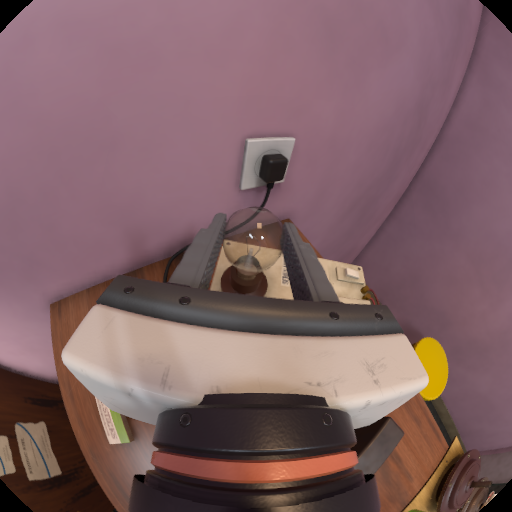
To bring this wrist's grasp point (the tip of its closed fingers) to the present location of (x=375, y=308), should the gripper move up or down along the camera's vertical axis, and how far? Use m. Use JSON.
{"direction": "down", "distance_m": 0.053}

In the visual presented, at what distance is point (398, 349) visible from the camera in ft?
0.197

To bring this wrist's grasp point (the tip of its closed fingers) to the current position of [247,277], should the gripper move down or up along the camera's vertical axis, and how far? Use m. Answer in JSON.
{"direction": "down", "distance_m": 0.051}

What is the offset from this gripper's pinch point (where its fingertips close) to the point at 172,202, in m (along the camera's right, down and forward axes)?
(-0.113, -0.046, 0.053)

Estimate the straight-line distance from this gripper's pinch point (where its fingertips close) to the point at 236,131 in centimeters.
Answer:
13.3

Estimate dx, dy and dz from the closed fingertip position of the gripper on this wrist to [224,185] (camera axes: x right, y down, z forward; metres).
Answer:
(-0.044, -0.076, 0.080)

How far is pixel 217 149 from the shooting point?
23.3cm

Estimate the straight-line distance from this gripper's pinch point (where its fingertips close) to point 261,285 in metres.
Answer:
0.079

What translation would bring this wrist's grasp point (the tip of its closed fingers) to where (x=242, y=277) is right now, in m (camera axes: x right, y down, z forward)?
(-0.013, 0.051, 0.017)

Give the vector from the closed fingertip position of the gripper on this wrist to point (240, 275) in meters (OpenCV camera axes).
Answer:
(-0.015, 0.049, 0.017)

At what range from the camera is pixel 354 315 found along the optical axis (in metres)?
0.077

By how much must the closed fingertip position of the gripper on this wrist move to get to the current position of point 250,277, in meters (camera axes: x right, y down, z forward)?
(-0.004, 0.051, 0.015)

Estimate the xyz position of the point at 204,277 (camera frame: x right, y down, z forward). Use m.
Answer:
(-0.029, 0.012, 0.112)

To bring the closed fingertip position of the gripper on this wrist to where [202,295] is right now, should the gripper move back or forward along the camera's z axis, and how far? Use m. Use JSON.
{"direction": "back", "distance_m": 0.131}

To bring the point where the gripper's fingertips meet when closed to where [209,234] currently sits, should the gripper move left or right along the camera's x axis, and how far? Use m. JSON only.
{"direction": "left", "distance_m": 0.032}

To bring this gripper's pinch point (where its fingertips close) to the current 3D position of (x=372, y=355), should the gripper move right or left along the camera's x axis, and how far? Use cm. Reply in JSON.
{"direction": "right", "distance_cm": 4.3}

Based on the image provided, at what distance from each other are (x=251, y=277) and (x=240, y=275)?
1.2 cm

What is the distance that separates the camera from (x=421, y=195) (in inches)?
28.55
